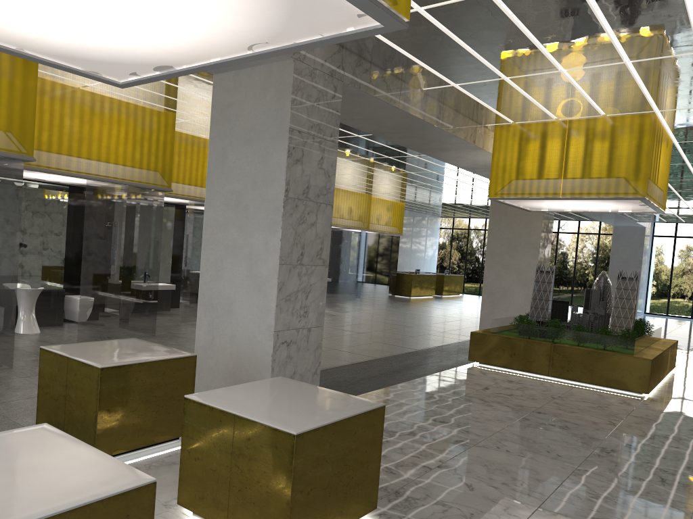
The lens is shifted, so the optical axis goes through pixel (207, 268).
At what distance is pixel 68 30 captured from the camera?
440cm

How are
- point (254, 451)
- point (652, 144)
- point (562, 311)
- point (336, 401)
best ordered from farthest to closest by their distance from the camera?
1. point (562, 311)
2. point (652, 144)
3. point (336, 401)
4. point (254, 451)

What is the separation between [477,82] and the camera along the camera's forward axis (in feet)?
34.9

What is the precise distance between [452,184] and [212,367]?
65.0ft

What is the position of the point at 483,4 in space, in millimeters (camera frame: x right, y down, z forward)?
(3556, -3376, 7378)

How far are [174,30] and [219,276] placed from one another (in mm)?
5446

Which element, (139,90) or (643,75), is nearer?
(643,75)

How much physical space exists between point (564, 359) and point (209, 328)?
8913mm

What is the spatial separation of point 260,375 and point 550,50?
664cm

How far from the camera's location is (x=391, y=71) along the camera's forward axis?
10.3m

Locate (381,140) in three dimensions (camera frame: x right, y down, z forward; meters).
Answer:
(5.09, -3.70, 16.75)

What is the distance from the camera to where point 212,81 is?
11.8 meters

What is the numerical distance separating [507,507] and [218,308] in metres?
4.76

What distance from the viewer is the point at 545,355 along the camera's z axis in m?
13.4

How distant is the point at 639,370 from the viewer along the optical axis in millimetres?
12158

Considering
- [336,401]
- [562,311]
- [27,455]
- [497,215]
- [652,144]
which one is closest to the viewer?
[27,455]

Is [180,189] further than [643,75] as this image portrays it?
Yes

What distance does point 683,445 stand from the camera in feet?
29.4

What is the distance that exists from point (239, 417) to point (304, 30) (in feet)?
10.3

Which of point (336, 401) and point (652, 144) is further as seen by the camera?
point (652, 144)

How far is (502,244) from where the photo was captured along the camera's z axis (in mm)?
19199

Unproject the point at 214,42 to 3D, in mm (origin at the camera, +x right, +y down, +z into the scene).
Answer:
(68, -1735, 4439)

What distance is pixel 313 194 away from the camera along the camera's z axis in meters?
9.02
